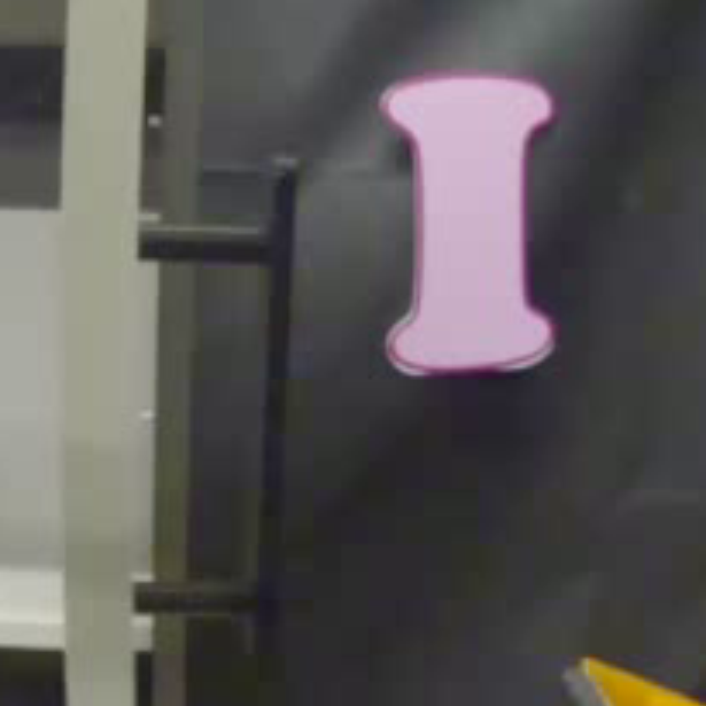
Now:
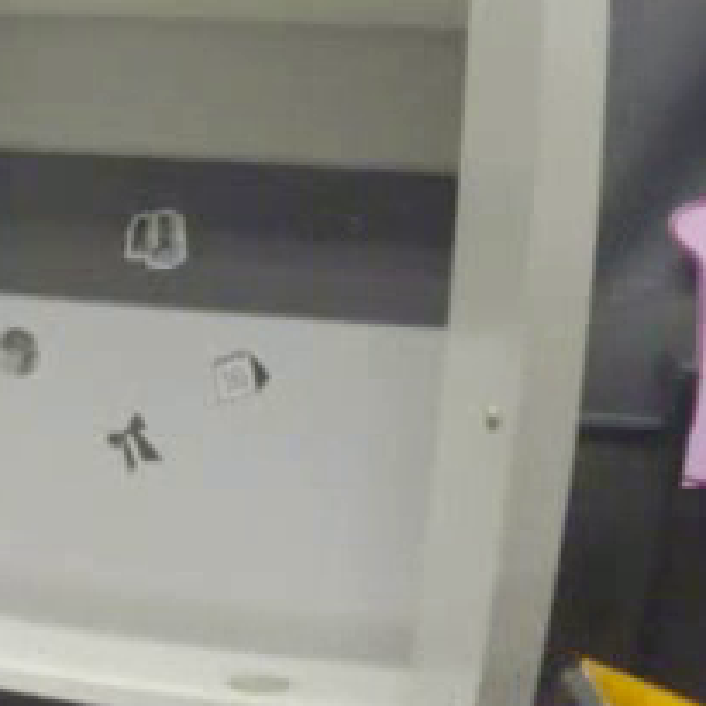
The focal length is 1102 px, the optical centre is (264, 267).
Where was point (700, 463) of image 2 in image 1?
[422, 348]
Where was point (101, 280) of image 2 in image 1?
out of view
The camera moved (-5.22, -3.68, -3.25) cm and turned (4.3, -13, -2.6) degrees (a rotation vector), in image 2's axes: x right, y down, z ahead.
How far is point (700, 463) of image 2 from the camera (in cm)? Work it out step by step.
In image 1: (422, 348)
Lens distortion: too large to triangulate
Depth by eye: about 103.1 cm
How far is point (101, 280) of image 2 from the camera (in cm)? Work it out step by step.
In image 1: out of view, so can't triangulate
Depth by eye: about 88.9 cm
